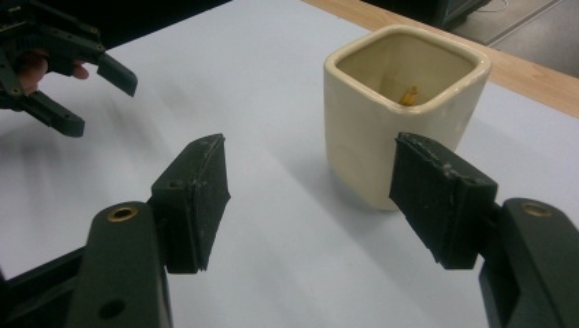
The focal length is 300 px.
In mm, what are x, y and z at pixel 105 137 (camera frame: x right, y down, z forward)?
(-209, -30, 336)

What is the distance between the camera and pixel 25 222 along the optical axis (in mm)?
273

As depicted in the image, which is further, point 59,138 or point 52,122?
point 59,138

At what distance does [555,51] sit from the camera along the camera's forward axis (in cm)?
144.4

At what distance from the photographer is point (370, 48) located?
213 millimetres

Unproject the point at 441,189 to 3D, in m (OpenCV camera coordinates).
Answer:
(0.042, 0.007, 0.080)

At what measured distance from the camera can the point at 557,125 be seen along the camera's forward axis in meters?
0.279

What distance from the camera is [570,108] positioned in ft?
1.044

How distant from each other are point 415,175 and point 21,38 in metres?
0.328

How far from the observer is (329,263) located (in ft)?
0.713

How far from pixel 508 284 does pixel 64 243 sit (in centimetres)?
30.9

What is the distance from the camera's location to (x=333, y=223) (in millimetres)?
237

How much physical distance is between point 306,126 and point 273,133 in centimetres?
3.5

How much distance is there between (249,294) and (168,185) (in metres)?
0.161

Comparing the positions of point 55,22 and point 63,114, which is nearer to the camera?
point 63,114

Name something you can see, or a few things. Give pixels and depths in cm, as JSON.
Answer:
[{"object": "cup", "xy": [402, 108], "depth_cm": 15.9}]

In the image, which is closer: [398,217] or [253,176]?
[398,217]

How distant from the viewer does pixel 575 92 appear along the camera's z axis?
0.333 m
